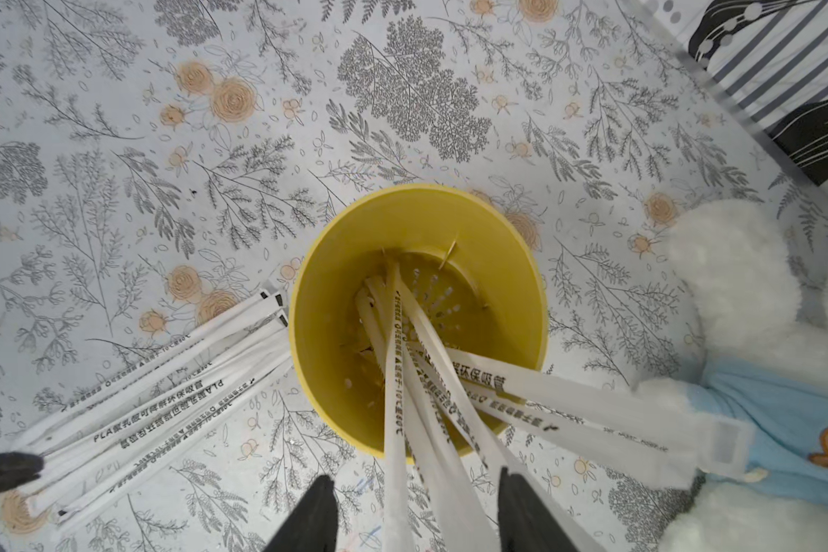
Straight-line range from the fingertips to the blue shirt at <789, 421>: 29 cm.
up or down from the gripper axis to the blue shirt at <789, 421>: Down.
